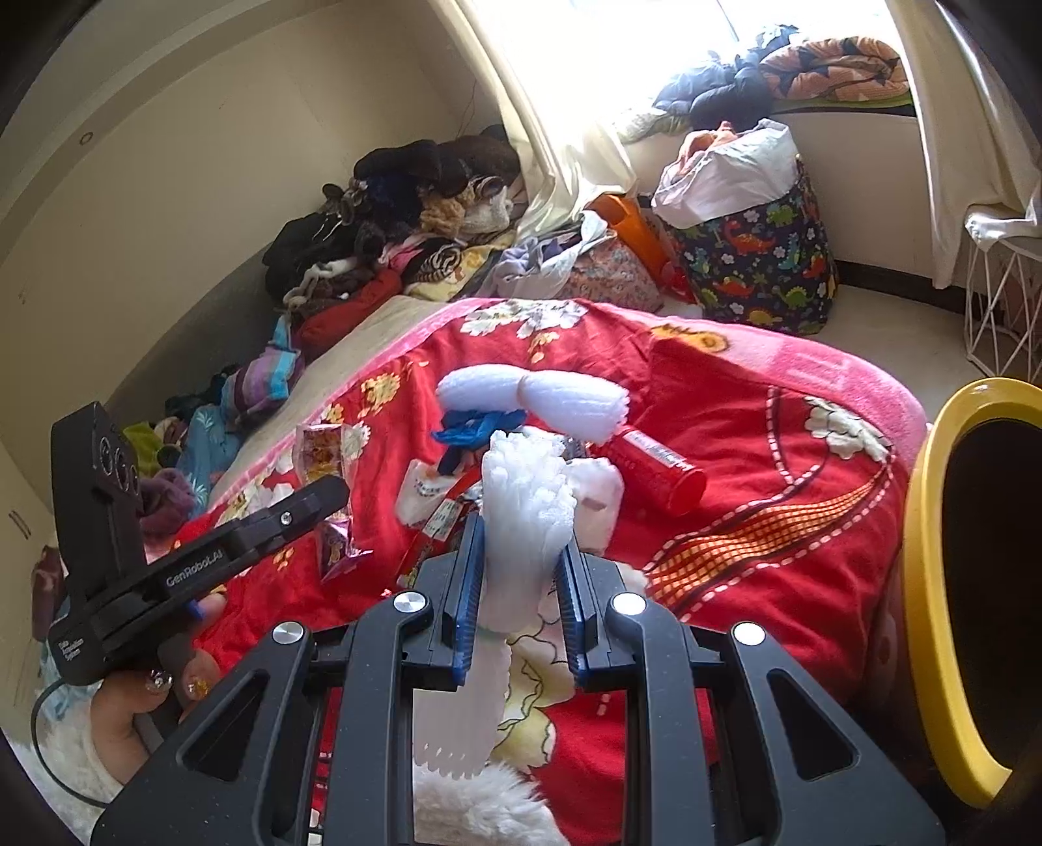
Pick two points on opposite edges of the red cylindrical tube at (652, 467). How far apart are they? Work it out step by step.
Actual size ~ 3.3 cm
Edges: (637, 490), (667, 447)
Apparent size = sqrt((667 - 637)**2 + (490 - 447)**2) = 52 px
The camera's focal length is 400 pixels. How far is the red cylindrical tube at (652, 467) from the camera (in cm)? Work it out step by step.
Distance from the camera = focal length * actual size / apparent size = 400 * 3.3 / 52 = 25.4 cm
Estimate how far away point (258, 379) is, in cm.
107.0
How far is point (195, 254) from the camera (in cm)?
157.7
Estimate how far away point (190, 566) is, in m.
0.104
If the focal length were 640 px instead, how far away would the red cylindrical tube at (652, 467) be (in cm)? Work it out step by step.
Distance from the camera = focal length * actual size / apparent size = 640 * 3.3 / 52 = 40.6 cm
